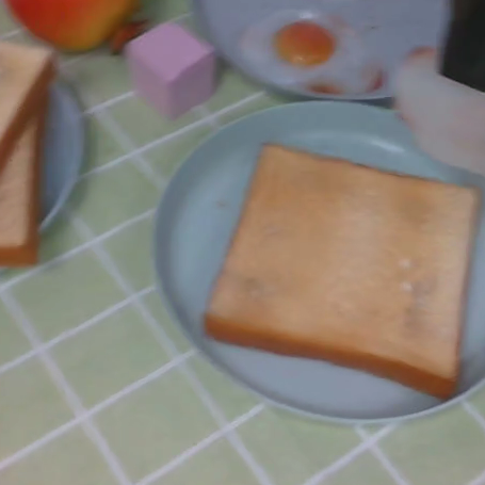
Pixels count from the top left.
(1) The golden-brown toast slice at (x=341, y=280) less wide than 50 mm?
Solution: No
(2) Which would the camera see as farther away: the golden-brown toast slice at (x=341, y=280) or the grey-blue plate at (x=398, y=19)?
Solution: The grey-blue plate
